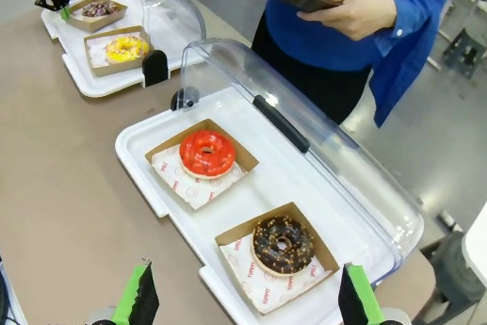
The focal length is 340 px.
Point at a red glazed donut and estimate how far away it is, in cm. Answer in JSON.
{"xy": [207, 153], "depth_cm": 55.1}
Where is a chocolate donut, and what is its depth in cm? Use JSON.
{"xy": [272, 232], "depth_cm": 49.2}
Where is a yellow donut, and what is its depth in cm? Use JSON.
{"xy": [123, 49], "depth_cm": 68.1}
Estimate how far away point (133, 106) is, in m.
0.63
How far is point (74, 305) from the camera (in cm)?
41.4
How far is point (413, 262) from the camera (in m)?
0.54
